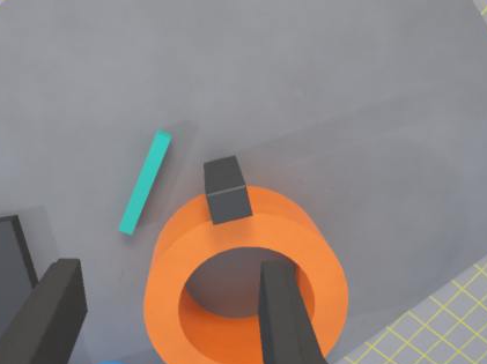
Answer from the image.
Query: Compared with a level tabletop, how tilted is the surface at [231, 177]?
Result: around 90°
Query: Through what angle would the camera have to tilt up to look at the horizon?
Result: around 72°
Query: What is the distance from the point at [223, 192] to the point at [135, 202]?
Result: around 76 millimeters
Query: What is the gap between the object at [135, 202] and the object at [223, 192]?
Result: around 24 millimeters
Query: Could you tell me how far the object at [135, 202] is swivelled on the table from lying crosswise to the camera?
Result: around 66°
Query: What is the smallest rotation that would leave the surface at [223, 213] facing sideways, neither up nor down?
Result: around 90°
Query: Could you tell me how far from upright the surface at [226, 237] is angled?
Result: around 90°
